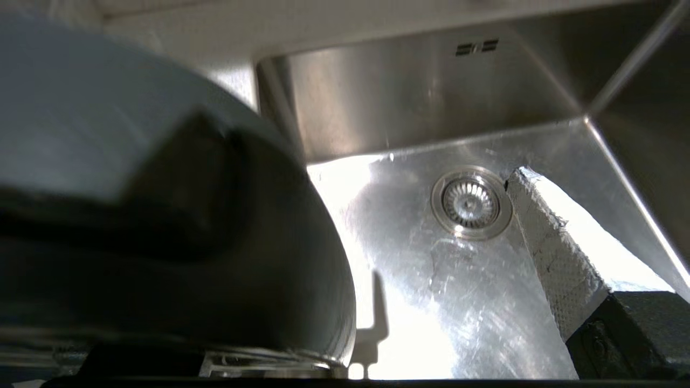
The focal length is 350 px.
1. What is the depth value of the spot at column 623, row 165?
Options: 10.4 in | 20.4 in | 5.4 in | 2.7 in
20.4 in
2. How far does the camera sit from the spot at column 545, row 349?
Options: 32.1 in | 17.1 in
17.1 in
3. How much distance separates the camera from the spot at column 618, row 170?
Options: 20.6 in | 31.0 in | 13.7 in
20.6 in
4. Tell me the distance between the camera and the spot at column 384, row 34.
Options: 3.2 in | 31.5 in | 6.8 in | 14.7 in
14.7 in
5. Can you see whether the spot at column 497, row 153 or the spot at column 484, row 333 is farther from the camera?
Options: the spot at column 484, row 333 | the spot at column 497, row 153
the spot at column 497, row 153
6. What depth does the camera see the spot at column 545, row 124 at?
Options: 6.9 in | 21.6 in | 12.2 in
21.6 in
